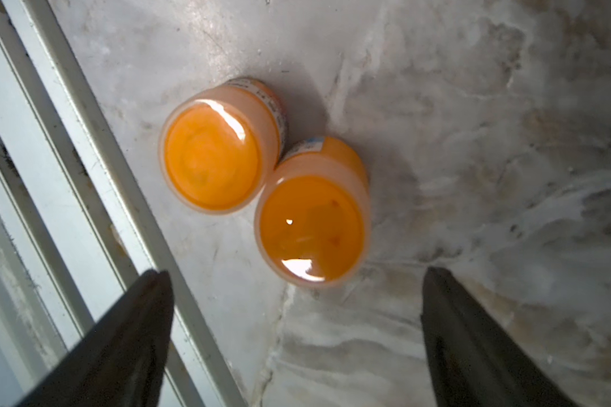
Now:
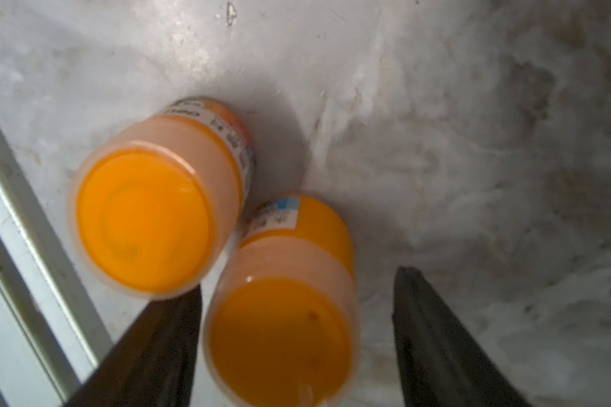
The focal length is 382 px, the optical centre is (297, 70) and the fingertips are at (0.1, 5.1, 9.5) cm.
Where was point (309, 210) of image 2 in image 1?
[331, 144]
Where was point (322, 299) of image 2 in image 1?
[342, 192]
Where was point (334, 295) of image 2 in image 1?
[351, 191]
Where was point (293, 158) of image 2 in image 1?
[318, 107]
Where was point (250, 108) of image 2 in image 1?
[284, 68]
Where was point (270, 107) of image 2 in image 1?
[300, 67]
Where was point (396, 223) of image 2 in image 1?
[402, 158]
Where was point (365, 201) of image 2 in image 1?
[376, 140]
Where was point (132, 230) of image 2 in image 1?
[203, 164]
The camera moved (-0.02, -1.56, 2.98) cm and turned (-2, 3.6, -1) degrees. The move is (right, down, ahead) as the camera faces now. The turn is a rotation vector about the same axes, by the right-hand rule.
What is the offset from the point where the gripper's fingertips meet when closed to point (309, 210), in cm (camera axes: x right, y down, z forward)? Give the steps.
In image 1: (331, 144)
Lens distortion: small
Without the rotation = (331, 144) rotated by (2, -3.6, 1) degrees = (306, 130)
Shift in y = 130 - 210 = -80 px
Pixels from centre = 130 - 70 = 60 px
Depth = (focal length × move down - pixels from centre × move ahead) / shift = (382 × (-1.56) - 60 × 2.98) / (-80) = (-595.92 - 178.8) / (-80) = -774.72 / (-80) = 9.7 cm
Right of the camera ≈ 0.3 cm
Down from the camera ≈ 3.3 cm
Offset = (right, down, depth) - fingertips = (0.3, 3.3, 9.7) - (0.1, 5.1, 9.5) = (0.2, -1.8, 0.2) cm
Is that point where the fingertips would close? maybe
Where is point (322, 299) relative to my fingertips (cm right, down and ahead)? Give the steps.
In image 1: (342, 192)
Lens distortion: small
Without the rotation = (342, 192) rotated by (2, -3.6, 1) degrees = (315, 177)
Shift in y = 177 - 299 = -122 px
Pixels from centre = 177 - 70 = 107 px
Depth = (focal length × move down - pixels from centre × move ahead) / shift = (382 × (-1.56) - 107 × 2.98) / (-122) = (-595.92 - 318.86) / (-122) = -914.78 / (-122) = 7.5 cm
Right of the camera ≈ 0.5 cm
Down from the camera ≈ 4.2 cm
Offset = (right, down, depth) - fingertips = (0.5, 4.2, 7.5) - (0.1, 5.1, 9.5) = (0.4, -0.9, -2.0) cm
Is that point where the fingertips would close? maybe
